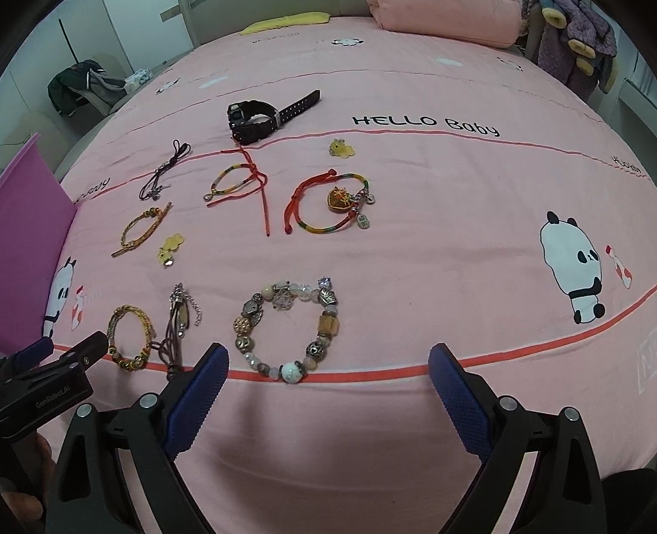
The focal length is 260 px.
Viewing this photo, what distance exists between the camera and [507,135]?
0.255m

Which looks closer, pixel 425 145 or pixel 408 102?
pixel 425 145

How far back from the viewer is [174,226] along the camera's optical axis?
21.4 cm

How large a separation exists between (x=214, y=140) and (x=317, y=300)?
27.6 cm

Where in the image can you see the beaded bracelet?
(287, 330)

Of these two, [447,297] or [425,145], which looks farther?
[425,145]

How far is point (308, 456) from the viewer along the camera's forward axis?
0.112 meters

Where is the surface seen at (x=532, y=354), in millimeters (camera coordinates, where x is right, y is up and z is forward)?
(134, -55, 124)

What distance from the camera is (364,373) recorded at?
132 millimetres

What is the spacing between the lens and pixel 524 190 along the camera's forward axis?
0.662 ft

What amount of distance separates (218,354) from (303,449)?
0.071 metres

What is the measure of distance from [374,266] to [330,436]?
10.8 centimetres

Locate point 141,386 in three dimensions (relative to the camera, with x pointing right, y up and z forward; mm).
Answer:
(-140, -87, 140)

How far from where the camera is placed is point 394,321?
14.7 cm

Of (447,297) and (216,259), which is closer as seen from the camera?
(447,297)

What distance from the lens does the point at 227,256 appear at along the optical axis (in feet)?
0.612

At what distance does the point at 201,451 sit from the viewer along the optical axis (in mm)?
116

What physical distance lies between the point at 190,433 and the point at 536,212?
0.978 ft
